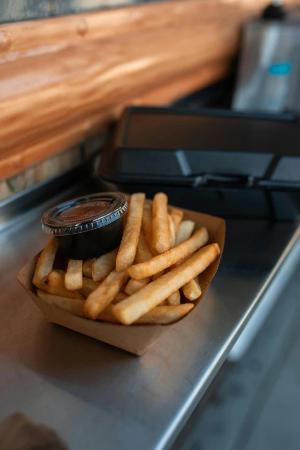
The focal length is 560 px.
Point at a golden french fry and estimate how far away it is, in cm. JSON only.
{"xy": [165, 285], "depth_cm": 39.6}
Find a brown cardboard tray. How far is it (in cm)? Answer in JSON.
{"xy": [121, 331], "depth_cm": 38.9}
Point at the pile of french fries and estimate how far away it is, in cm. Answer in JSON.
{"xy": [133, 270], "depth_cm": 39.5}
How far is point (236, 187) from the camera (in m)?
0.557
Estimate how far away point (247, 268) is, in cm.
53.6
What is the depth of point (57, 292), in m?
0.408
